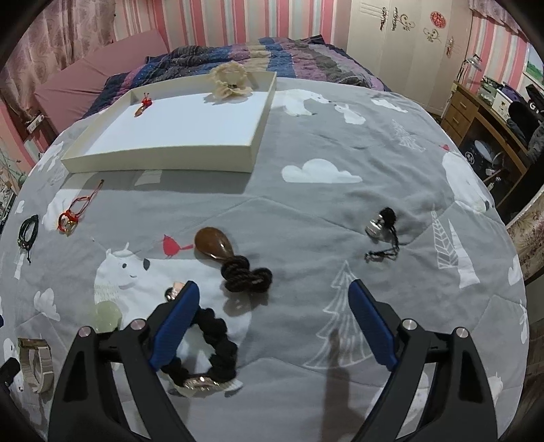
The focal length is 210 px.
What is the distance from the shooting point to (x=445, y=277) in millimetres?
143

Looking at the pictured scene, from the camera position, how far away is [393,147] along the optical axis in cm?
23.5

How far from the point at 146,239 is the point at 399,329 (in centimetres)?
19.5

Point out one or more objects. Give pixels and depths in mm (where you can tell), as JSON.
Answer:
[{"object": "knotted black cord", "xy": [218, 245]}, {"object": "beige fabric flower", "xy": [231, 82], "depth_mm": 306}, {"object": "small red charm", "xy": [145, 104], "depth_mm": 309}, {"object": "wooden desk", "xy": [476, 112]}, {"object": "white tray", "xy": [160, 162], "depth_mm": 200}, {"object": "black beaded bracelet", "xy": [211, 343]}]

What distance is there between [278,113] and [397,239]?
229mm

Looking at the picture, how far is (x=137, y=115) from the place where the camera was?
297mm

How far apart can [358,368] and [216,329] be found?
10.1 centimetres

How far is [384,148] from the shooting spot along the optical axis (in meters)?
0.232

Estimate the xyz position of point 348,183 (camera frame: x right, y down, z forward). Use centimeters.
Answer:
(7.7, -4.0, 20.0)

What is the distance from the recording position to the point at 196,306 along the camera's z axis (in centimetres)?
10.8

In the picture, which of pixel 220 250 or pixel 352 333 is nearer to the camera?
pixel 352 333

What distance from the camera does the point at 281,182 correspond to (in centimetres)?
20.0

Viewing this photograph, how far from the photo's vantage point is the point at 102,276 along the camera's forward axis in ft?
0.464

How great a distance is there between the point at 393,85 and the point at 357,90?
2.290 m

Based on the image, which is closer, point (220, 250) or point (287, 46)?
point (220, 250)

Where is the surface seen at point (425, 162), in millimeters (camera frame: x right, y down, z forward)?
(211, -84, 223)

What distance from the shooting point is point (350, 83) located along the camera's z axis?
0.816 metres
